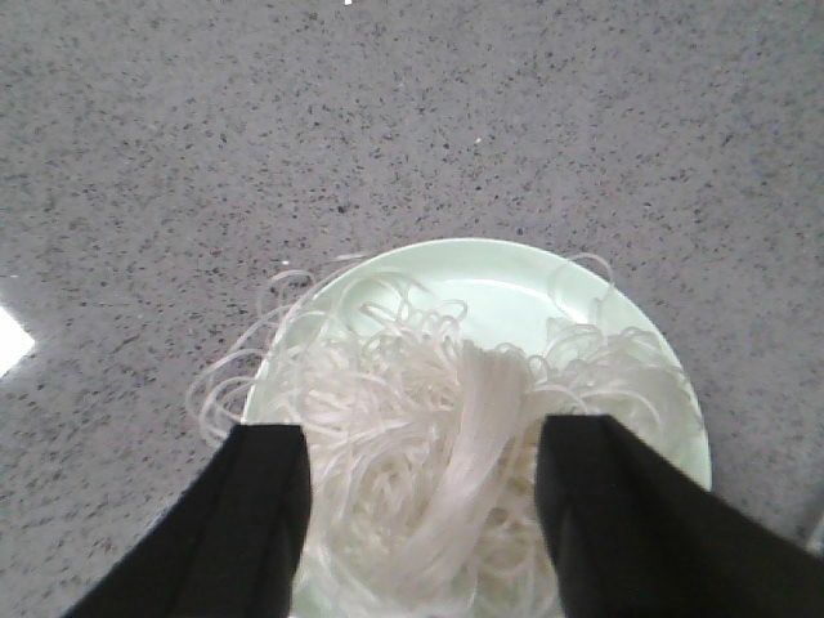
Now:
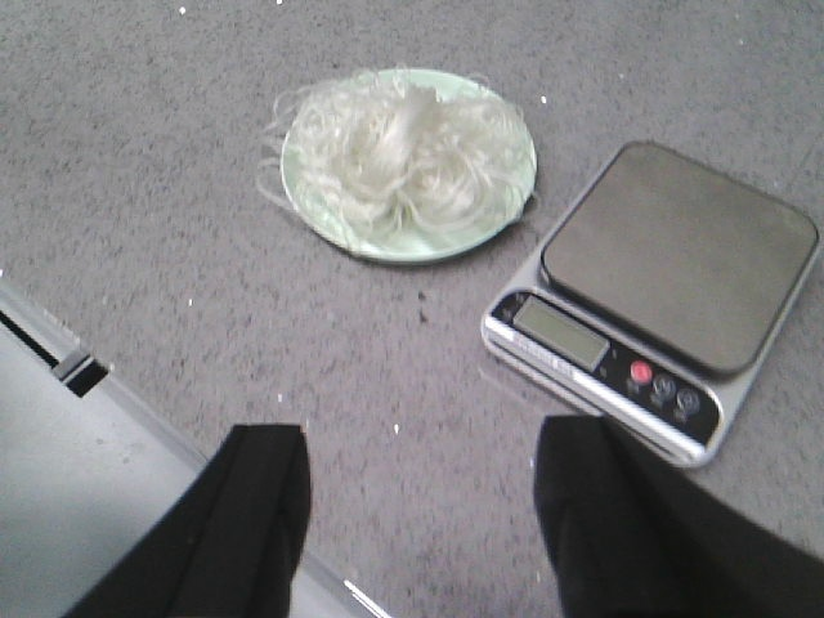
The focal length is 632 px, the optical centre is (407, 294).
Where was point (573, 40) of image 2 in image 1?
[751, 143]
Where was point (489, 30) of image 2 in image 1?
[601, 125]
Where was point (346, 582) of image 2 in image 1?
out of view
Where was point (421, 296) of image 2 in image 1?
out of view
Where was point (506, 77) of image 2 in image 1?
[634, 228]
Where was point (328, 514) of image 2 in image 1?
out of view
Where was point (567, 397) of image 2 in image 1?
out of view
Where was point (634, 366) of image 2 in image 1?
out of view
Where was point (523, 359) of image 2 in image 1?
out of view
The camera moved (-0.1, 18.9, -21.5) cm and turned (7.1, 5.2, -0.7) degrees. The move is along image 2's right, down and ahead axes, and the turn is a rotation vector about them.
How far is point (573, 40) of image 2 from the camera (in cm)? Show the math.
Same point in image 1: (751, 143)
Lens distortion: small
With the camera's turn undone = (751, 143) rotated by (-7.1, -5.2, 0.7) degrees = (675, 232)
Shift in y = 232 − 40 = 192 px
Pixels from centre = 232 − 294 = -62 px
Depth = (focal length × move down − pixels from centre × move ahead) / shift = (632 × 18.9 − (-62) × (-21.5)) / 192 = (11944.8 − 1333) / 192 = 10611.8 / 192 = 55.3 cm
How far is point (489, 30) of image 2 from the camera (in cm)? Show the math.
Same point in image 1: (601, 125)
Lens distortion: small
With the camera's turn undone = (601, 125) rotated by (-7.1, -5.2, 0.7) degrees = (537, 211)
Shift in y = 211 − 30 = 181 px
Pixels from centre = 211 − 294 = -83 px
Depth = (focal length × move down − pixels from centre × move ahead) / shift = (632 × 18.9 − (-83) × (-21.5)) / 181 = (11944.8 − 1784.5) / 181 = 10160.3 / 181 = 56.1 cm
